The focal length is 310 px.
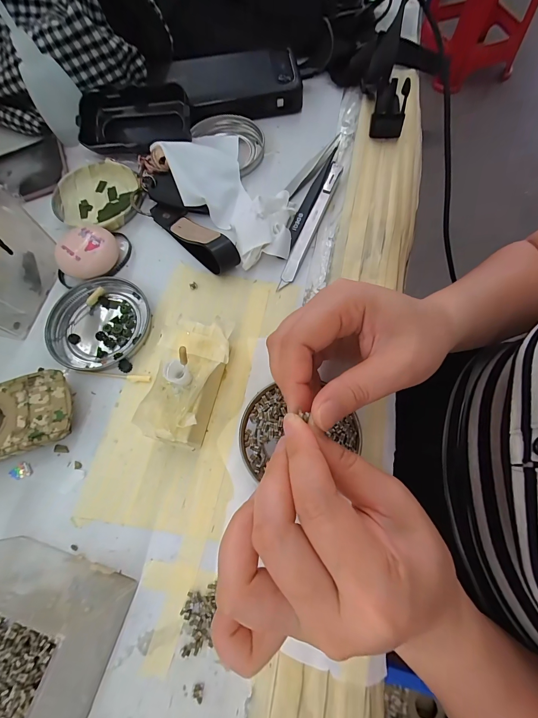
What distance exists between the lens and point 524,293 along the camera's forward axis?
0.836 feet

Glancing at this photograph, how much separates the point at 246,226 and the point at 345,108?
21.0 cm

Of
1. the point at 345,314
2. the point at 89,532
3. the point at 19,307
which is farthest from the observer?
the point at 19,307

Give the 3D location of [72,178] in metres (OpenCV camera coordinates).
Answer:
(-0.188, -0.173, 0.302)

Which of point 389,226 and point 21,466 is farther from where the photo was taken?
point 389,226

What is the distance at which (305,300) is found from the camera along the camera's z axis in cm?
25.1

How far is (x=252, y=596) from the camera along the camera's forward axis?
4.61 inches

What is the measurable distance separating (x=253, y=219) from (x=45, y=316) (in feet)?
0.623

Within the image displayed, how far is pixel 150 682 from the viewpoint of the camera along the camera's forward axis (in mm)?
176

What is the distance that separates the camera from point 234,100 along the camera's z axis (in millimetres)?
307

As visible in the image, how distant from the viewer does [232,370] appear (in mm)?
235

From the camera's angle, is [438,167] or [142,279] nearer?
[142,279]

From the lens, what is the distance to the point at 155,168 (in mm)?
277

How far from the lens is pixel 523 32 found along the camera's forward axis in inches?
51.95

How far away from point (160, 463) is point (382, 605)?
158 mm

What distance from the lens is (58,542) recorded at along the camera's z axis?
0.203 metres

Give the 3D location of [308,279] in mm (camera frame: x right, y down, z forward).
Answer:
(34, -66, 257)

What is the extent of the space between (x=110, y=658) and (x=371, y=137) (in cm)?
44.4

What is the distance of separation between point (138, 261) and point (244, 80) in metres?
0.216

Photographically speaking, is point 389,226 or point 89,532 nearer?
point 89,532

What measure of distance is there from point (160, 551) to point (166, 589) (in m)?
0.021

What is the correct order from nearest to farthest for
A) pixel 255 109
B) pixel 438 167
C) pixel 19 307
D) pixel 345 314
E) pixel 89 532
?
pixel 345 314 → pixel 89 532 → pixel 19 307 → pixel 255 109 → pixel 438 167

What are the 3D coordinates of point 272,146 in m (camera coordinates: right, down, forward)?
(0.004, -0.216, 0.312)
